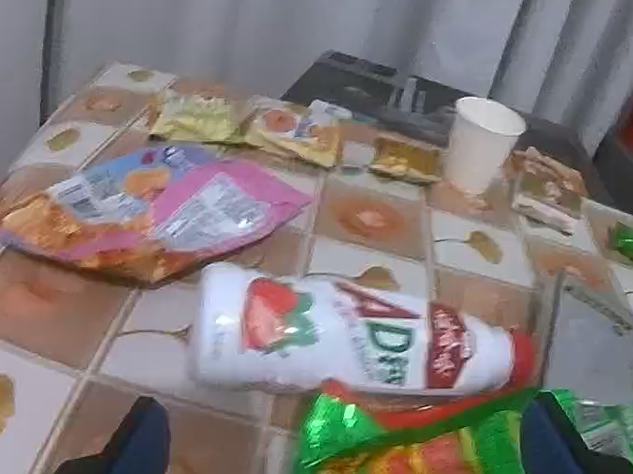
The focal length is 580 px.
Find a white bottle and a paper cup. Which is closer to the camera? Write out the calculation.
White bottle: at (273, 332), depth ≈ 27.8 cm
Paper cup: at (486, 129), depth ≈ 54.0 cm
Compare the depths: 27.8 < 54.0
Answer: white bottle
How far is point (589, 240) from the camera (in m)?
0.588
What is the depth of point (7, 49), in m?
1.035
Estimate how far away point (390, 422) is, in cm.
28.1
